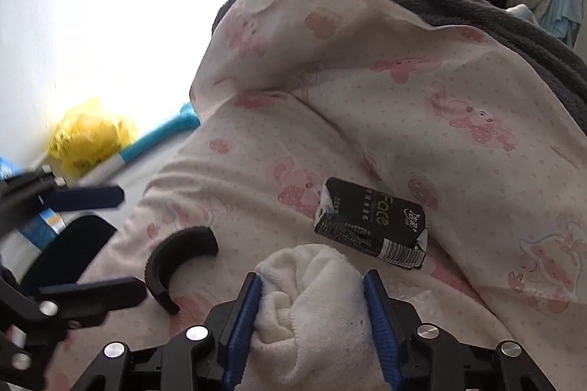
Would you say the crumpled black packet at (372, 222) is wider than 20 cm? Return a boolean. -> false
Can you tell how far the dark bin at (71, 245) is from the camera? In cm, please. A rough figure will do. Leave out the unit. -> 35
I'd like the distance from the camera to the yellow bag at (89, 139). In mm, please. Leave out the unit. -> 718
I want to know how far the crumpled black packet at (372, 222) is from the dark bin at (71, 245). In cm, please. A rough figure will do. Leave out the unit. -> 47
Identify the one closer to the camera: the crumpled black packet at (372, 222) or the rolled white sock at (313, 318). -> rolled white sock
